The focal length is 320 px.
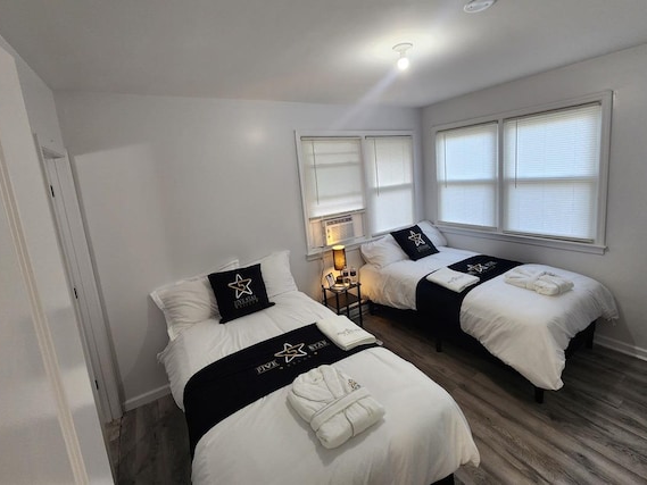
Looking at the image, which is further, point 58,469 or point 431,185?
point 431,185

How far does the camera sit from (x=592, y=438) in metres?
1.97

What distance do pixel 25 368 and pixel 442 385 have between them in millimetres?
2679

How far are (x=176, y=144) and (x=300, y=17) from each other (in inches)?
64.0

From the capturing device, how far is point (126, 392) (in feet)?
8.77

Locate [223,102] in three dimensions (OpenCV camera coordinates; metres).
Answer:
(-0.89, -1.24, 2.88)

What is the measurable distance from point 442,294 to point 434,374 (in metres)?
0.68

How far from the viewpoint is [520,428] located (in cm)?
210

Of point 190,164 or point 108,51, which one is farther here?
point 190,164

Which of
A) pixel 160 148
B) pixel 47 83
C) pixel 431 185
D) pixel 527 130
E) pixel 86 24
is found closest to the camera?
pixel 86 24

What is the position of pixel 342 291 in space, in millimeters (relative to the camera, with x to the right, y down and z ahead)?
(205, 510, 3378)

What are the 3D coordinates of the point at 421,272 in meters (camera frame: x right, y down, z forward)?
(1.01, 0.30, 3.32)

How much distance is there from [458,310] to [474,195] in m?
1.71

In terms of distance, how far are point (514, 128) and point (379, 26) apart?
7.45 feet

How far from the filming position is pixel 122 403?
264 cm

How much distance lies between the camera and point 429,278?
3.08 meters

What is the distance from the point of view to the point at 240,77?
239 centimetres

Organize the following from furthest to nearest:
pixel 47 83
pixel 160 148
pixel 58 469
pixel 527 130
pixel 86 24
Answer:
1. pixel 527 130
2. pixel 160 148
3. pixel 47 83
4. pixel 86 24
5. pixel 58 469

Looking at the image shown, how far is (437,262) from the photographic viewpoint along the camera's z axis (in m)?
3.54

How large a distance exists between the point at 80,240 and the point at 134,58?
4.34 feet

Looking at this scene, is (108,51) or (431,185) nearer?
(108,51)

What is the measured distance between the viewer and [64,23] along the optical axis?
1462mm

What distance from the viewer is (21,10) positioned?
4.36 feet
